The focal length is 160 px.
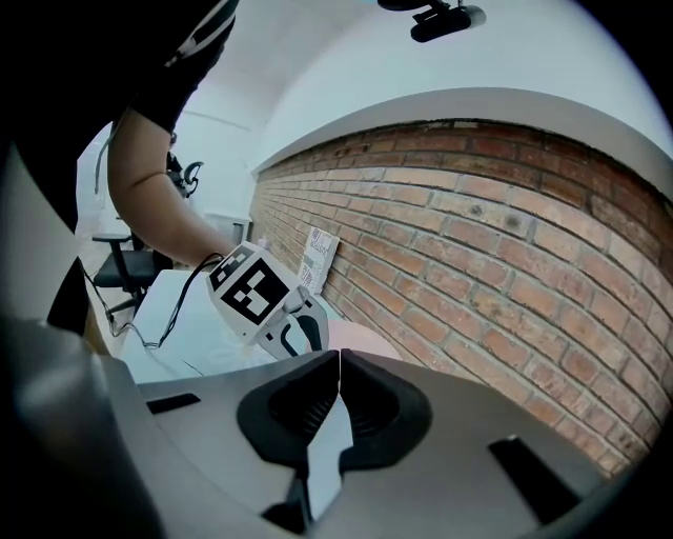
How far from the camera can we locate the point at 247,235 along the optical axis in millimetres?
2077

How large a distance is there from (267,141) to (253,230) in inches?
44.87

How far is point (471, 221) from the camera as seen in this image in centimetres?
30.2

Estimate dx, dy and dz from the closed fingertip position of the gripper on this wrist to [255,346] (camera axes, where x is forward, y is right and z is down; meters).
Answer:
(0.223, -0.193, 0.128)

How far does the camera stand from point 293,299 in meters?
0.174

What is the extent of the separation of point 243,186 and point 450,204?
3158mm

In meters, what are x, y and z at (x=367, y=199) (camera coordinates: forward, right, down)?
(0.543, 0.100, -0.253)

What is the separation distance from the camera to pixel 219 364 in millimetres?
248

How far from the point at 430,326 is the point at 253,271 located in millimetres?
407

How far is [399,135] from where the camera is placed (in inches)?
17.53

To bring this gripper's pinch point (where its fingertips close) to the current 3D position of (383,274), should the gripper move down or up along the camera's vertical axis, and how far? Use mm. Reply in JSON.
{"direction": "up", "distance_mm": 40}

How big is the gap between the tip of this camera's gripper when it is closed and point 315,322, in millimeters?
131

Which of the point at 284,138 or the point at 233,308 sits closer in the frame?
the point at 233,308

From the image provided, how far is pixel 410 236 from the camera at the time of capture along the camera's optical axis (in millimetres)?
417

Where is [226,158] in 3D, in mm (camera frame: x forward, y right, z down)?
(2094, -1962, -1935)

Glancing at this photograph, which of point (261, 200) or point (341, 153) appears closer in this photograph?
point (341, 153)

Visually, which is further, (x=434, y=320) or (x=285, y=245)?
(x=285, y=245)

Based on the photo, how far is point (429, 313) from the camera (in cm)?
36.6

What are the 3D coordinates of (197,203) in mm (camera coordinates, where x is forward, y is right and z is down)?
(2101, -2463, -1145)

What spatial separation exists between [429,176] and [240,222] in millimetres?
2282

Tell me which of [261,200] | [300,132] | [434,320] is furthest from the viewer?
[261,200]

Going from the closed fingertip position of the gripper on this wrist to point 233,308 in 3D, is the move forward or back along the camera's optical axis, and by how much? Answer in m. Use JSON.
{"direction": "forward", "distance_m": 0.020}

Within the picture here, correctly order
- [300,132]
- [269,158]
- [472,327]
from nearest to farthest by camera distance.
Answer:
[472,327] → [300,132] → [269,158]

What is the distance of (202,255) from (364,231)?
474 mm

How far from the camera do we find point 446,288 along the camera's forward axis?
0.341 m

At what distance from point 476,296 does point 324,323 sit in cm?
33.2

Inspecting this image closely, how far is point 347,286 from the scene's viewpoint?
587 millimetres
